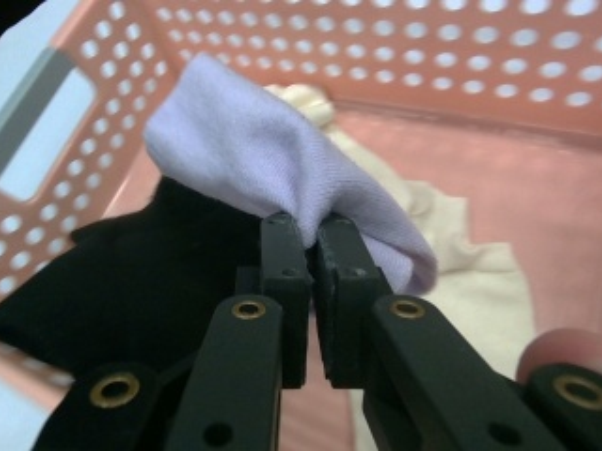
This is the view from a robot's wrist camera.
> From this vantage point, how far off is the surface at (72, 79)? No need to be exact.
32 cm
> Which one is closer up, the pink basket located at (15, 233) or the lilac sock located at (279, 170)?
the lilac sock
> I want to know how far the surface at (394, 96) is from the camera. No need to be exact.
23 cm
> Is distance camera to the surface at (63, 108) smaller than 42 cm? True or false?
true
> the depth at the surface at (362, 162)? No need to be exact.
22 cm
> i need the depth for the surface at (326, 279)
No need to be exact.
9 cm
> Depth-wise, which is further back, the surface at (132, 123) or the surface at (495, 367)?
the surface at (132, 123)
